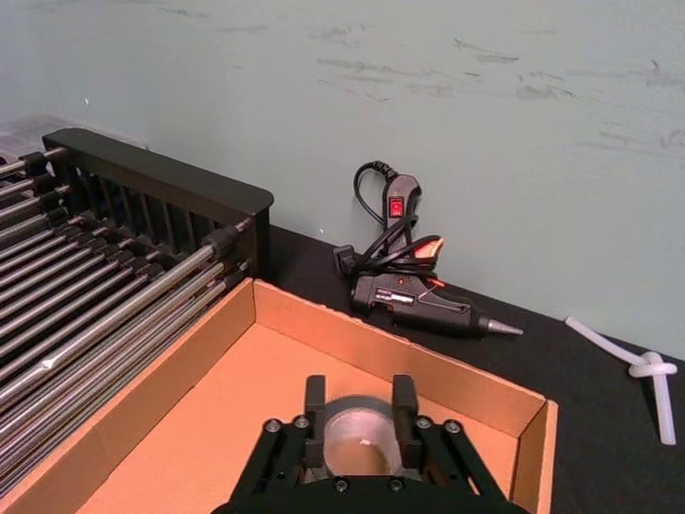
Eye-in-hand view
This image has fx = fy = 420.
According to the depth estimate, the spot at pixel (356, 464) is 0.220 m from the camera.
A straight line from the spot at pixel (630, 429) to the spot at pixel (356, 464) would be 0.176 m long.
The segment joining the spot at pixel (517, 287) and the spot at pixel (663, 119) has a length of 0.148 m.
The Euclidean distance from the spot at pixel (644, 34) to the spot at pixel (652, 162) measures 0.071 m.
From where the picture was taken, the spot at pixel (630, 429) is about 0.259 m away.
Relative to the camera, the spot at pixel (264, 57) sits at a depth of 0.326 m.
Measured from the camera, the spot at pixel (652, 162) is 0.246 m away.
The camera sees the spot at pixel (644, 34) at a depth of 0.217 m.
